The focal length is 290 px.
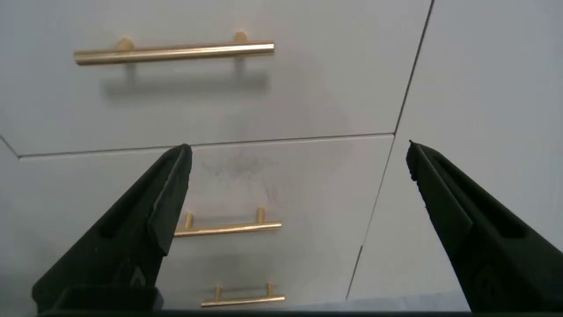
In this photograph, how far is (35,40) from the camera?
0.209m

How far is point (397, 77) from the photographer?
25.9 centimetres

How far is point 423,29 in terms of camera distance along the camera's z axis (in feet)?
0.759

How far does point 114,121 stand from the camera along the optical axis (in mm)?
260

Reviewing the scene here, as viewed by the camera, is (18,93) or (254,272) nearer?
(18,93)

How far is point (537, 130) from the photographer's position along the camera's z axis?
1.087ft

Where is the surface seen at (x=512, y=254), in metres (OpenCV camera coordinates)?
(0.058, 0.024, 0.072)

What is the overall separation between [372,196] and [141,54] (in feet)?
1.008

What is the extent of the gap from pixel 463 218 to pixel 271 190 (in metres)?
0.265

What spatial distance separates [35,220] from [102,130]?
174 millimetres

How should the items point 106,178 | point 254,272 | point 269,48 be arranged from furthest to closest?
point 254,272 → point 106,178 → point 269,48

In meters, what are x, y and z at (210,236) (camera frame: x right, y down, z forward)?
(-0.095, 0.107, 0.394)

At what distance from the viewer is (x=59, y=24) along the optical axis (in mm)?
204

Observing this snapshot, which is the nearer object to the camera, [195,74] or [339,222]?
[195,74]

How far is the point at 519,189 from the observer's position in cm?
41.3

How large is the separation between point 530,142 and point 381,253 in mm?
268

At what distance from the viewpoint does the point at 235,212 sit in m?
0.366

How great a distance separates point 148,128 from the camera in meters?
0.269

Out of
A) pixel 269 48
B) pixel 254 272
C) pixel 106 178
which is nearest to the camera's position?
pixel 269 48

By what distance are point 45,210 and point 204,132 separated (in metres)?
0.221

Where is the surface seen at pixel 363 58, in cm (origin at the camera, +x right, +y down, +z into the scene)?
(7.1, -8.5, 24.2)

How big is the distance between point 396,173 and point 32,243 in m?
0.471
